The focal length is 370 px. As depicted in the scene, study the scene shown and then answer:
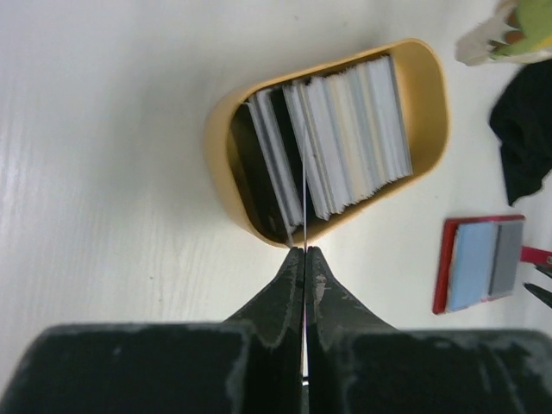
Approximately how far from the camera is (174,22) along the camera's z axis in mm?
220

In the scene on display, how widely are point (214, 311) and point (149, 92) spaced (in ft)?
0.482

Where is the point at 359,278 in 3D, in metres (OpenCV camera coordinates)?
(0.074, 0.063, 0.324)

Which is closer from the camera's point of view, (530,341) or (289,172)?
(530,341)

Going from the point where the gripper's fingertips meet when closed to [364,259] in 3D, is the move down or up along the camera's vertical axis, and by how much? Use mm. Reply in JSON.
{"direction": "down", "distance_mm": 27}

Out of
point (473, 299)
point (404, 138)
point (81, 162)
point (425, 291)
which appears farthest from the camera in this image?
point (473, 299)

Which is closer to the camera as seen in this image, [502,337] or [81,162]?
[502,337]

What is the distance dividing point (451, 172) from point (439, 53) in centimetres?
11.4

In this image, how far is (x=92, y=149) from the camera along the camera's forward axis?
0.211 m

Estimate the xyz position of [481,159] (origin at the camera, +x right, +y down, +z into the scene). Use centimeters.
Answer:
(22.3, -5.1, 38.5)

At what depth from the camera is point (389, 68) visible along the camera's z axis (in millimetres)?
247

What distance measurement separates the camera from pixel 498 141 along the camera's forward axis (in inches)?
15.56

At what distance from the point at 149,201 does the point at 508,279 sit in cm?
42.5

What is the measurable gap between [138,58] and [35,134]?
66 millimetres

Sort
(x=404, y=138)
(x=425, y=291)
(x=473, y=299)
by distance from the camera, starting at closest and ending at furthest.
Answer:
(x=404, y=138), (x=425, y=291), (x=473, y=299)

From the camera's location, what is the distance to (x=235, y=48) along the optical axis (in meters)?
0.240

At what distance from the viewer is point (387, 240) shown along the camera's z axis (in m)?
0.333

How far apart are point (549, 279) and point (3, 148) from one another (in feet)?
1.961

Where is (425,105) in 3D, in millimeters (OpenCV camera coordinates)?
(123, -83, 295)

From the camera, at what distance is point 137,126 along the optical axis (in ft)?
0.722

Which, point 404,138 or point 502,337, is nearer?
point 502,337

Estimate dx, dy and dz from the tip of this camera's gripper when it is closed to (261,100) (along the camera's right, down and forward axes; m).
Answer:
(-0.020, -0.080, 0.067)

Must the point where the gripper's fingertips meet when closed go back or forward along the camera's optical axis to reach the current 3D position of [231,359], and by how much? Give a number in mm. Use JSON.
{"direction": "back", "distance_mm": 117}

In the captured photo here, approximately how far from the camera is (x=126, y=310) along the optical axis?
0.765ft

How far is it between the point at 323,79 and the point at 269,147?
0.181 feet

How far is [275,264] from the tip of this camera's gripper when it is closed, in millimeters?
134

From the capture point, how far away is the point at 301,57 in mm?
263
